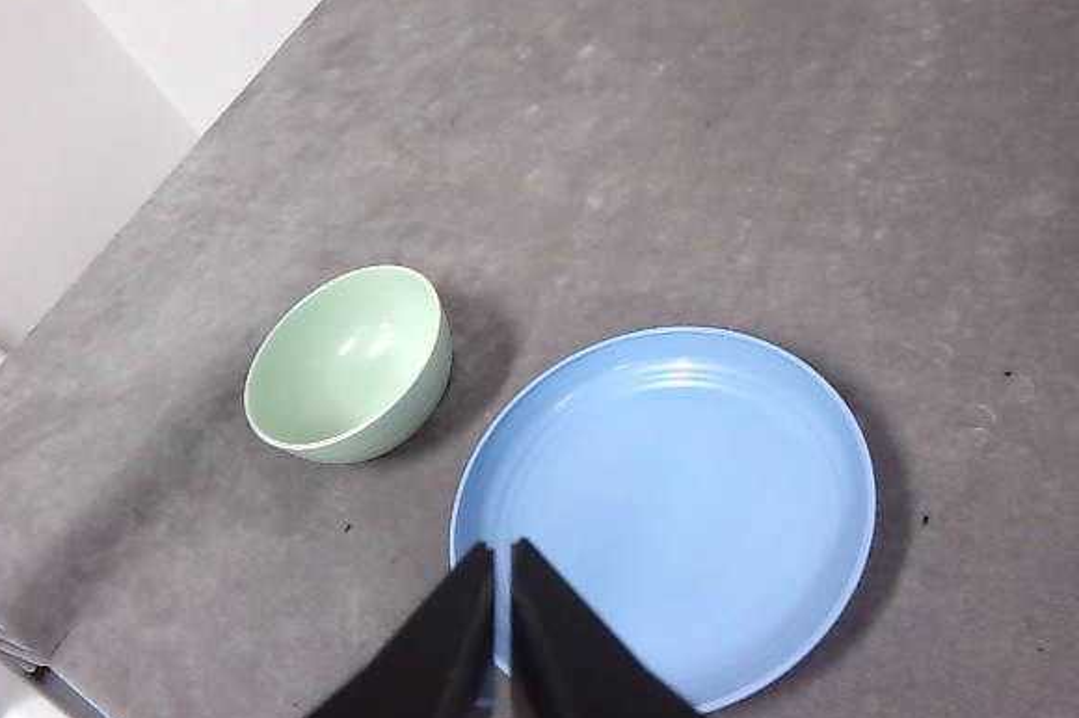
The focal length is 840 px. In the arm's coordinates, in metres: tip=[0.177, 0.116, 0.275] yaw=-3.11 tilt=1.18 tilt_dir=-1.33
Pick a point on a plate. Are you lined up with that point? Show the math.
Plate: pixel (670, 510)
Going straight down, the gripper lands: below the image
Offset right in the image: about -0.028 m
Offset up in the image: about 0.162 m
Image right, in the arm's axes = (cos(yaw), sin(yaw)) = (cos(-3.11), sin(-3.11)) = (-1.000, -0.032)
Image up, in the arm's axes = (-sin(yaw), cos(yaw)) = (0.032, -1.000)
Move = offset right * image right + offset up * image up = -0.028 * (-1.000, -0.032) + 0.162 * (0.032, -1.000) = (0.033, -0.161) m
Target = tip + move = (0.177, 0.116) + (0.033, -0.161) = (0.210, -0.045) m
Length of the move = sqrt(0.033^2 + (-0.161)^2) = 0.164 m
Lined up (within 0.02 m)? 0.164 >= 0.02, so no
